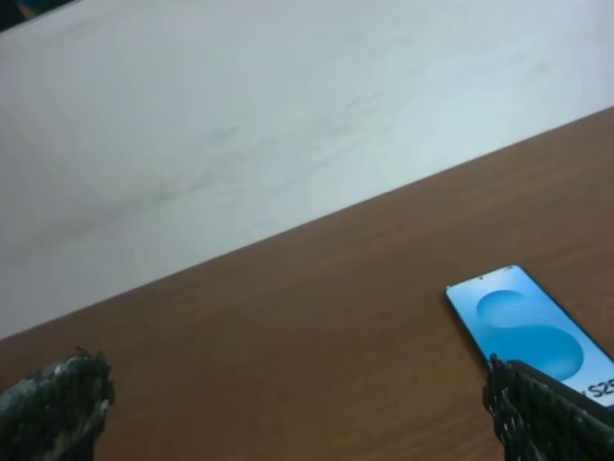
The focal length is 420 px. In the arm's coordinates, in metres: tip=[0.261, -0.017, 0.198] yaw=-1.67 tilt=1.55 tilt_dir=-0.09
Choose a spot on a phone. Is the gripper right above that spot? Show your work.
Phone: pixel (519, 325)
Going straight down, the gripper lands: below the picture
Error right in the picture ≈ 0.109 m
Error up in the picture ≈ 0.195 m
Picture right, in the arm's axes = (cos(yaw), sin(yaw)) = (cos(-1.67), sin(-1.67)) = (-0.099, -0.995)
Picture up, in the arm's axes = (-sin(yaw), cos(yaw)) = (0.995, -0.099)
Move = error right × picture right + error up × picture up = 0.109 × (-0.099, -0.995) + 0.195 × (0.995, -0.099) = (0.183, -0.128) m
New position = tip + move = (0.261, -0.017) + (0.183, -0.128) = (0.444, -0.145) m
Length of the move = √(0.183² + (-0.128)²) = 0.223 m
Lined up (within 0.02 m)? 0.223 ≥ 0.02, so no
